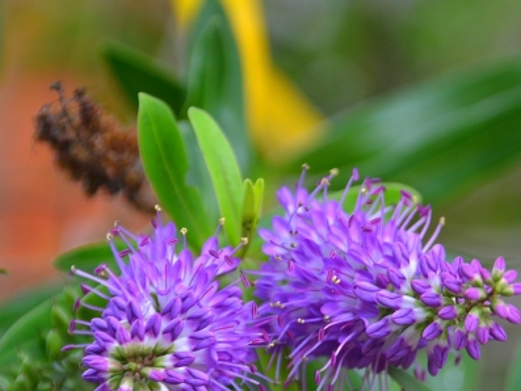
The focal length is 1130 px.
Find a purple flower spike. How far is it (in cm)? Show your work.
Pixel: (370, 289)
Edges: (263, 265), (517, 318)
Apparent size = √((517 − 263)² + (318 − 265)²) = 259 px
Physical size ≈ 4.8 cm
Depth = focal length × physical size / apparent size = 1130 × 4.8 / 259 = 20.9 cm
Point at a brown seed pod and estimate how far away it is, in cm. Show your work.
Pixel: (93, 148)
Edges: (47, 104), (154, 206)
Apparent size = √((154 − 47)² + (206 − 104)²) = 148 px
Physical size ≈ 3.3 cm
Depth = focal length × physical size / apparent size = 1130 × 3.3 / 148 = 25.2 cm
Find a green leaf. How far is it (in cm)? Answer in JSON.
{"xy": [449, 127], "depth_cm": 32.3}
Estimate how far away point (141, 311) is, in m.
0.198
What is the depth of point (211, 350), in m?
0.203
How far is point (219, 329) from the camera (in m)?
0.205
